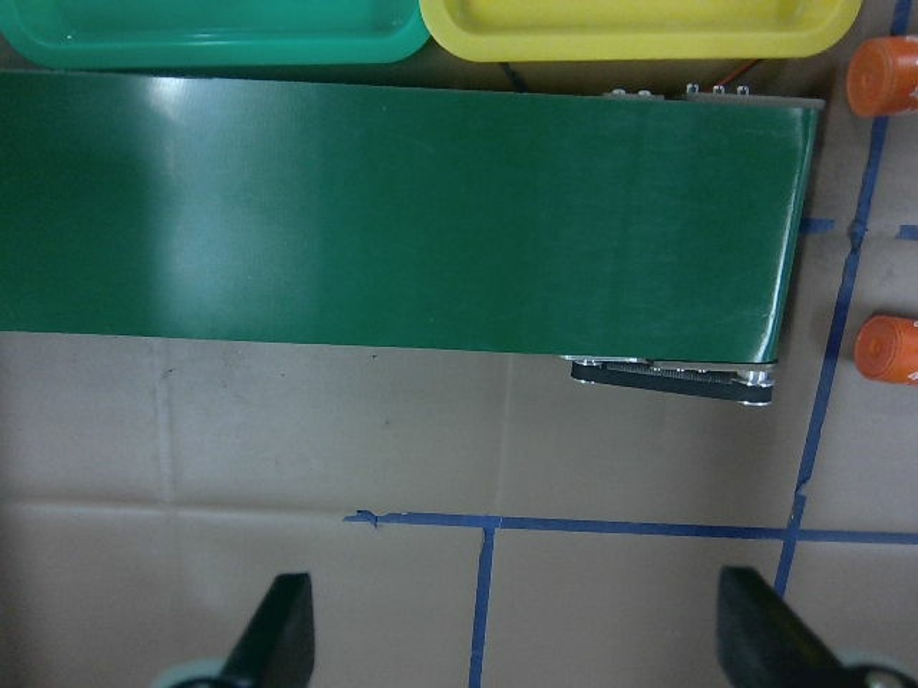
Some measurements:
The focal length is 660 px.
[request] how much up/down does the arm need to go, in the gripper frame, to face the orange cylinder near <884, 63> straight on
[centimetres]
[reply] Up by 20.5 cm.
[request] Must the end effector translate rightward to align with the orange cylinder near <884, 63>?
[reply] Yes.
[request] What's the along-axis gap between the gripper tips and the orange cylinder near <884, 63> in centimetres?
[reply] 25.4 cm.
